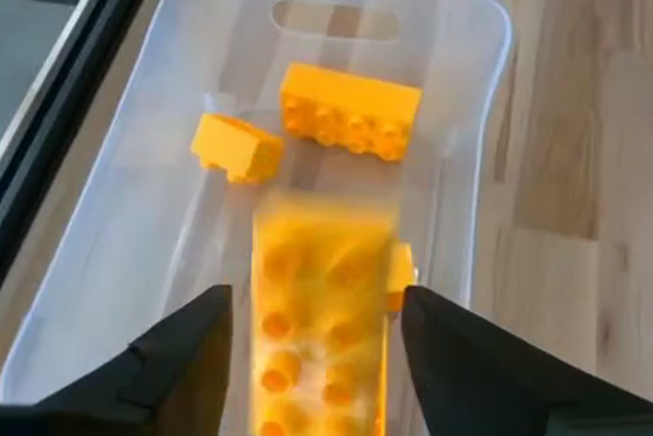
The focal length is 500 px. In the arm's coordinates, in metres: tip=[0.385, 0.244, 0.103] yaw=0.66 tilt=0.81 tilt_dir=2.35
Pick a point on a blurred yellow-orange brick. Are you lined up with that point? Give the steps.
Blurred yellow-orange brick: at (317, 334)
Spot straight below the gripper: (327, 317)
Offset right in the image: about -0.002 m
Offset up in the image: about -0.003 m
Image right, in the arm's axes = (cos(yaw), sin(yaw)) = (cos(0.66), sin(0.66)) = (0.790, 0.613)
Image up, in the arm's axes = (-sin(yaw), cos(yaw)) = (-0.613, 0.790)
Move = offset right * image right + offset up * image up = -0.002 * (0.790, 0.613) + (-0.003) * (-0.613, 0.790) = (0.000, -0.004) m
New position = tip + move = (0.385, 0.244) + (0.000, -0.004) = (0.385, 0.240) m
Distance to move = sqrt(0.000^2 + (-0.004)^2) = 0.004 m
Lined up (within 0.02 m)? 0.004 < 0.02, so yes
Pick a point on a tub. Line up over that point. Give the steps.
Tub: at (94, 276)
Spot straight below the gripper: (327, 317)
Offset right in the image: about -0.117 m
Offset up in the image: about 0.053 m
Image right, in the arm's axes = (cos(yaw), sin(yaw)) = (cos(0.66), sin(0.66)) = (0.790, 0.613)
Image up, in the arm's axes = (-sin(yaw), cos(yaw)) = (-0.613, 0.790)
Move = offset right * image right + offset up * image up = -0.117 * (0.790, 0.613) + 0.053 * (-0.613, 0.790) = (-0.125, -0.030) m
New position = tip + move = (0.385, 0.244) + (-0.125, -0.030) = (0.260, 0.214) m
Distance to move = sqrt((-0.125)^2 + (-0.030)^2) = 0.129 m
Lined up to begin with (within 0.02 m)? 0.129 >= 0.02, so no
